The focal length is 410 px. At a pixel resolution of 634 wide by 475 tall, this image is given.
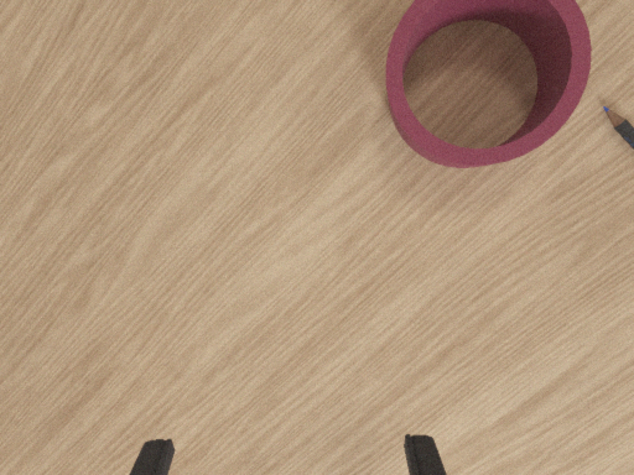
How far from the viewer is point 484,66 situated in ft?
0.785

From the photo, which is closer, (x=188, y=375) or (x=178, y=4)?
(x=178, y=4)

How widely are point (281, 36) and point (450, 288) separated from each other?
191mm

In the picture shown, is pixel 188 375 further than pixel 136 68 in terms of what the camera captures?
Yes

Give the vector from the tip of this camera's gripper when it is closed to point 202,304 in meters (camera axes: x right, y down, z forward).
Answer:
(-0.073, -0.014, 0.169)

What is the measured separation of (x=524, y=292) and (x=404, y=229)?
0.082m

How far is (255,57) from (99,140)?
5.01 inches

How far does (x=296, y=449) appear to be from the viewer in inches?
11.67

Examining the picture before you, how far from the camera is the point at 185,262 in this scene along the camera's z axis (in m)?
0.293

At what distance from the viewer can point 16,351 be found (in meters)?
0.333

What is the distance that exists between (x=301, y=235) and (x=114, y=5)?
199mm

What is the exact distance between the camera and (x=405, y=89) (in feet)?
0.818

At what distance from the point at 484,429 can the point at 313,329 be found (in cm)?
12.8

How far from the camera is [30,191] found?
1.017ft

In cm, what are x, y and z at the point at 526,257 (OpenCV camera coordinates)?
(12.6, 1.2, 24.9)

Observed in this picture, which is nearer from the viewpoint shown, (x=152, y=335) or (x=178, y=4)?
(x=178, y=4)

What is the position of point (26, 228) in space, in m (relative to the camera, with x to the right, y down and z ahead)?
(-0.221, -0.007, 0.315)

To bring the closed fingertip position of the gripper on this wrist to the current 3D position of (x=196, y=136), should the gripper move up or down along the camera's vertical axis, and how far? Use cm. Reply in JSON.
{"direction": "up", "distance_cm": 13.0}

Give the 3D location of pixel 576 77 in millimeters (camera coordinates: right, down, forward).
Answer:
(119, -73, 189)

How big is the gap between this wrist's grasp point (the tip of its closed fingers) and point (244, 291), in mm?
169

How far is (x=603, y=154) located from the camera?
0.767 feet

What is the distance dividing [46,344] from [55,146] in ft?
0.507

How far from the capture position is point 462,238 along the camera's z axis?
255mm

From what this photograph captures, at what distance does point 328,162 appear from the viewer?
264mm
